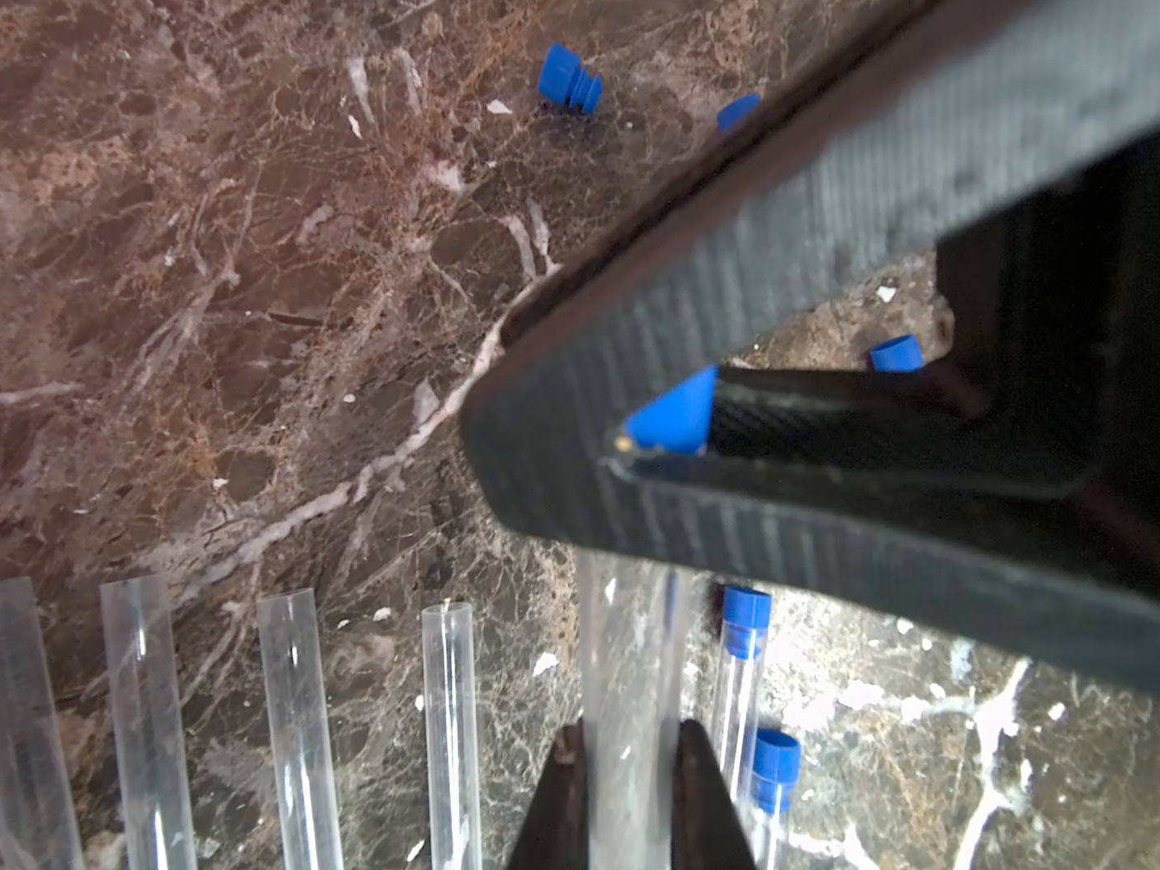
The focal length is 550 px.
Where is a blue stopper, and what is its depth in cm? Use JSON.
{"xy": [568, 87], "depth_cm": 18.8}
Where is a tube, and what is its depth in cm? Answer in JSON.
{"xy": [1, 629], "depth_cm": 16.3}
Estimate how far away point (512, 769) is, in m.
0.18
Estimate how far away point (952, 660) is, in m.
0.20
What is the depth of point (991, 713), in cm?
19.8
